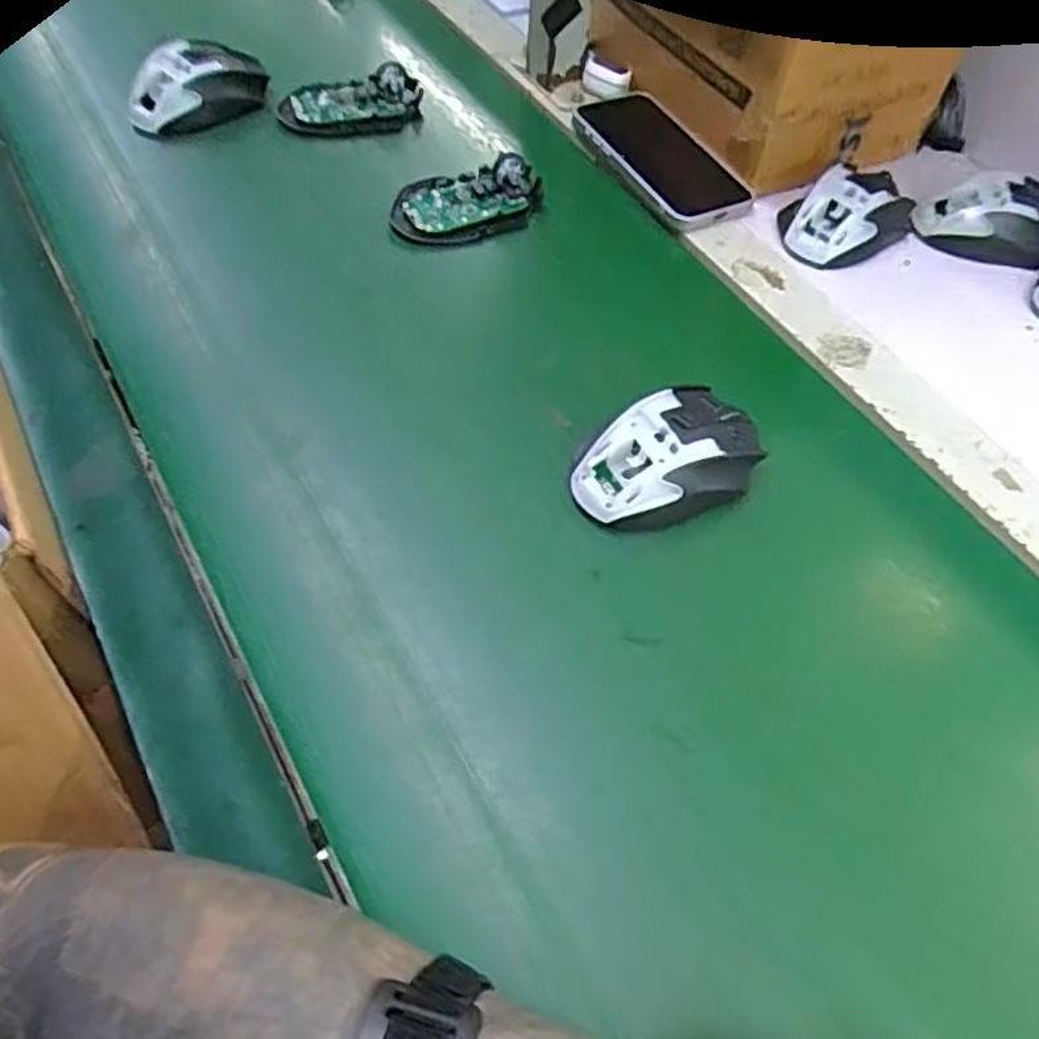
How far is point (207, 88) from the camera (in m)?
0.610
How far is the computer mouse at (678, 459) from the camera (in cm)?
44.8
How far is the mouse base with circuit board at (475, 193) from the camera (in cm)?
57.6
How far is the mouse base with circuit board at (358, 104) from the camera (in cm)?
63.6
